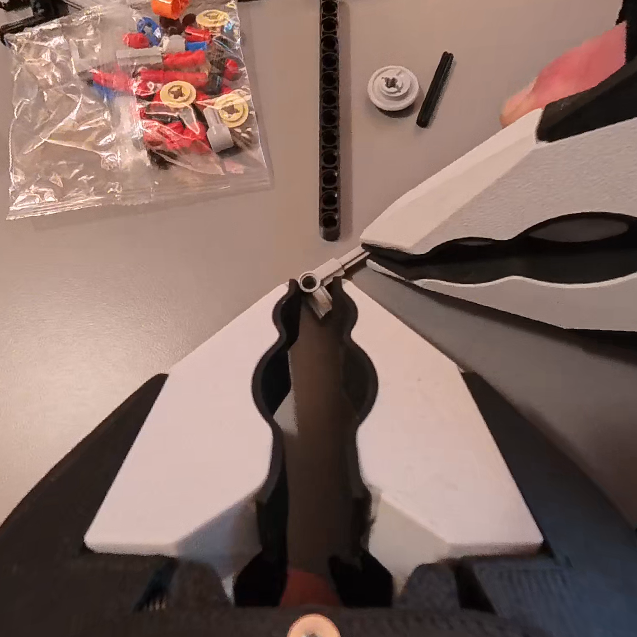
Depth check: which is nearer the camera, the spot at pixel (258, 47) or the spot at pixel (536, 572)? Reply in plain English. Going with the spot at pixel (536, 572).
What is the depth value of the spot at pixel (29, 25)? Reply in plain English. The camera is 18.2 cm from the spot at pixel (29, 25).
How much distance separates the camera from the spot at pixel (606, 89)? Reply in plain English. 8.4 cm from the camera.
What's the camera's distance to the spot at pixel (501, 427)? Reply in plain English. Maybe 8.1 cm.
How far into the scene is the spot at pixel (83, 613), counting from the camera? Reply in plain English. Close to 5.4 cm.
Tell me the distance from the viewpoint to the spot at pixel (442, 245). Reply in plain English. I'd say 12.4 cm.
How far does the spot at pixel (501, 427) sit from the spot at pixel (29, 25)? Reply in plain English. I'd say 22.4 cm.
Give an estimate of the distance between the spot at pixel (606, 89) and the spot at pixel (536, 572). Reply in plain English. Roughly 8.3 cm.
